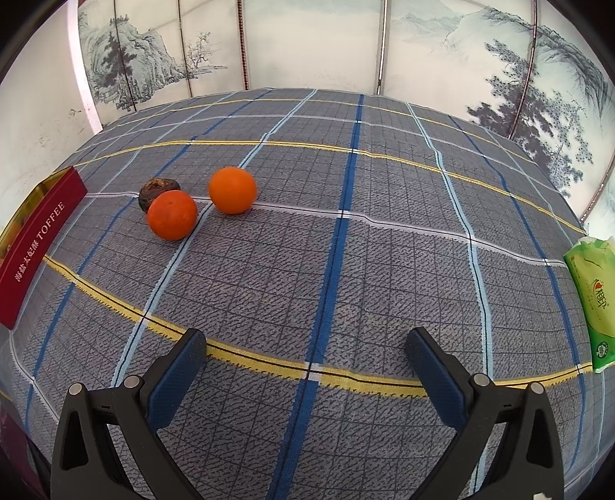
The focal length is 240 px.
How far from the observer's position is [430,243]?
0.149 metres

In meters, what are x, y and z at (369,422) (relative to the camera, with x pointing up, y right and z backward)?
(-0.073, 0.028, -0.086)

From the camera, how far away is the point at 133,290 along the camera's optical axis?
5.00 inches

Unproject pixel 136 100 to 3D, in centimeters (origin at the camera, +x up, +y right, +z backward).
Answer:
(99.8, -105.5, -91.8)

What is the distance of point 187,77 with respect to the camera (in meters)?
0.818

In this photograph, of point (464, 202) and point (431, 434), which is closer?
point (431, 434)

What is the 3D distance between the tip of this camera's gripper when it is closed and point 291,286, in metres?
0.025

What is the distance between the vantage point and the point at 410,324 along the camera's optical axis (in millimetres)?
115

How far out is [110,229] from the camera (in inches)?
6.46

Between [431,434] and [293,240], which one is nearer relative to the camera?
[431,434]

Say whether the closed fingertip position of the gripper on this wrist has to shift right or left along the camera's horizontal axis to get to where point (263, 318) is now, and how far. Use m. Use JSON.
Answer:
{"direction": "left", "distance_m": 0.023}

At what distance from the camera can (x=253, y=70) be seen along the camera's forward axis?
2.128 feet

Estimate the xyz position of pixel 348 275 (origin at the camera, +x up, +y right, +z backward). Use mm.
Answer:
(-8, 24, -134)

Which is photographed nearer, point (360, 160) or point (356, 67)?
point (360, 160)

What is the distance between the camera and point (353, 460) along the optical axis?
0.246 ft

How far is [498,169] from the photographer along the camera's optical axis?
239 mm

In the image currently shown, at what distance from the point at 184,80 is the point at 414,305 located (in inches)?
54.39

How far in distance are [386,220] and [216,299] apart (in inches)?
4.98

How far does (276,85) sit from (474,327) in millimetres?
923

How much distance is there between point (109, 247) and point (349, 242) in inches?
7.69

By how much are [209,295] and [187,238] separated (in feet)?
0.175

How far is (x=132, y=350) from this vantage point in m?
0.103

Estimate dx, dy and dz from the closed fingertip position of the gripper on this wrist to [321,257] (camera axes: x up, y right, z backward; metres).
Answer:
(0.039, 0.008, -0.013)

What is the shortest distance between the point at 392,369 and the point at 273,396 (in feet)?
0.190

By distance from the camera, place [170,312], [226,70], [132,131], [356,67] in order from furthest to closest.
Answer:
1. [226,70]
2. [356,67]
3. [132,131]
4. [170,312]

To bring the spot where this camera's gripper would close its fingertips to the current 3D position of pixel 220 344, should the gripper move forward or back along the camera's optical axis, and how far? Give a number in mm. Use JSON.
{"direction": "back", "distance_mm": 20}

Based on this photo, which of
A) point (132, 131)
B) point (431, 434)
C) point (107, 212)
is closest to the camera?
point (431, 434)
